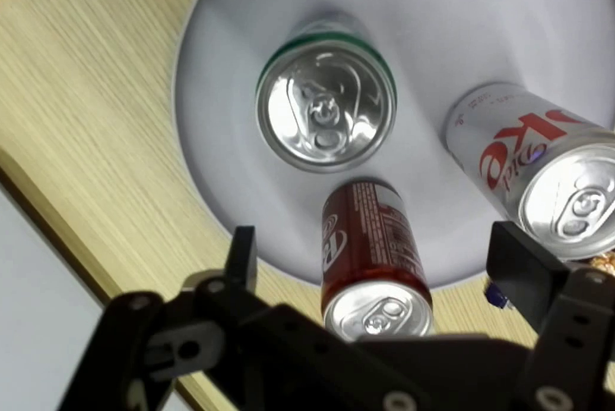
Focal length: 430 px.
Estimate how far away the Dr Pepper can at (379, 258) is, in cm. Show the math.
Actual span ≈ 5.1 cm
Edges: (322, 262), (418, 256)
Span in the image = √((418 − 322)² + (262 − 256)²) = 96 px
Depth = focal length × actual span / span in the image = 430 × 5.1 / 96 = 22.8 cm
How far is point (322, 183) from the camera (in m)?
0.298
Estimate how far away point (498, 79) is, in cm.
25.9
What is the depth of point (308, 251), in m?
0.322
